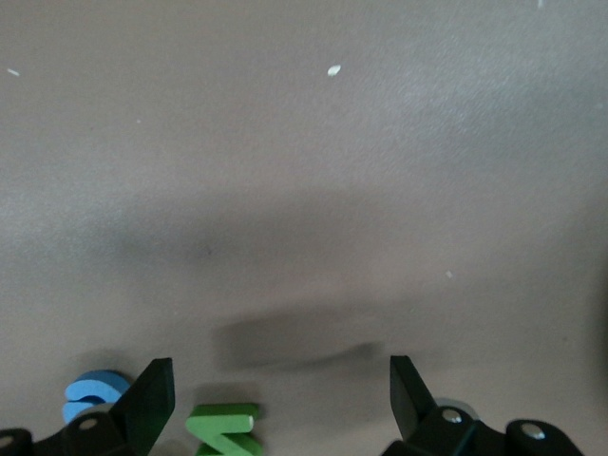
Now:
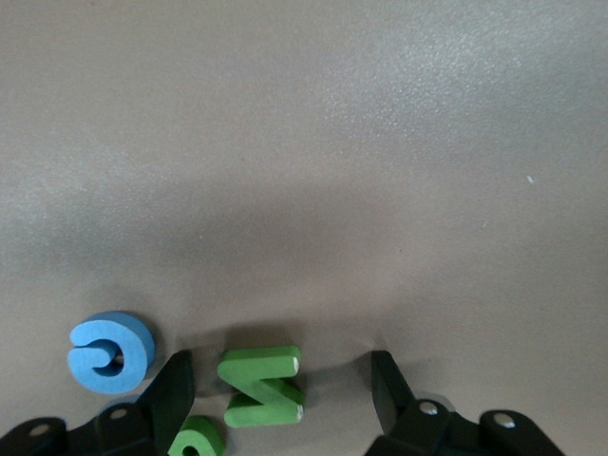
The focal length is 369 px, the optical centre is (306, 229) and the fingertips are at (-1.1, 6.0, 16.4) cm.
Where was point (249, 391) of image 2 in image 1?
[212, 443]
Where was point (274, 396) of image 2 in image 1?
[233, 448]
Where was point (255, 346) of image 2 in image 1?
[219, 403]
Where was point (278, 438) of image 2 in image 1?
out of view
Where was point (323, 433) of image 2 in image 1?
out of view
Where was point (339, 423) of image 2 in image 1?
out of view
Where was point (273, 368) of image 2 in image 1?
[232, 424]
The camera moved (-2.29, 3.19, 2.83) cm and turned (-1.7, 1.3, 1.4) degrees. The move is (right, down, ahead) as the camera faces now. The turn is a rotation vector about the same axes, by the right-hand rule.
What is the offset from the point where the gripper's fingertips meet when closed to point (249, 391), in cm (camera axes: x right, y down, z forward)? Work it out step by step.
In image 1: (212, 443)
Lens distortion: small
Corrected for the turn = (212, 443) rotated by (1.7, -1.3, -1.4) degrees = (210, 432)
Disparity in y = 432 - 391 = 41 px
Pixels from centre = 432 - 229 = 203 px
Depth = (focal length * move down - pixels from centre * move ahead) / disparity = (369 * 3.19 - 203 * 2.83) / 41 = (1177.11 - 574.49) / 41 = 602.62 / 41 = 14.7 cm
Right of the camera = (x - centre x) * depth / focal length = (249 - 306) * 14.7 / 369 = -2.3 cm
Down from the camera = (y - centre y) * depth / focal length = (391 - 229) * 14.7 / 369 = 6.5 cm
From the fingertips = (right, down, depth) - fingertips = (-2.3, 6.5, 14.7) - (-1.1, 6.0, 16.4) = (-1.2, 0.5, -1.7) cm
Would the fingertips close on that exact spot? yes
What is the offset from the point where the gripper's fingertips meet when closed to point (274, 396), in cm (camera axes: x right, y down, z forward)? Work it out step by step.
In image 1: (233, 448)
Lens distortion: small
Corrected for the turn = (233, 448) rotated by (1.7, -1.3, -1.4) degrees = (231, 436)
Disparity in x = 231 - 274 = -43 px
Pixels from centre = 231 - 306 = -75 px
Depth = (focal length * move right - pixels from centre * move ahead) / disparity = (369 * (-2.29) - (-75) * 2.83) / (-43) = (-845.01 - (-212.25)) / (-43) = -632.76 / (-43) = 14.7 cm
Right of the camera = (x - centre x) * depth / focal length = (274 - 306) * 14.7 / 369 = -1.3 cm
Down from the camera = (y - centre y) * depth / focal length = (396 - 229) * 14.7 / 369 = 6.7 cm
From the fingertips = (right, down, depth) - fingertips = (-1.3, 6.7, 14.7) - (-1.1, 6.0, 16.4) = (-0.2, 0.7, -1.7) cm
Would the fingertips close on that exact spot? yes
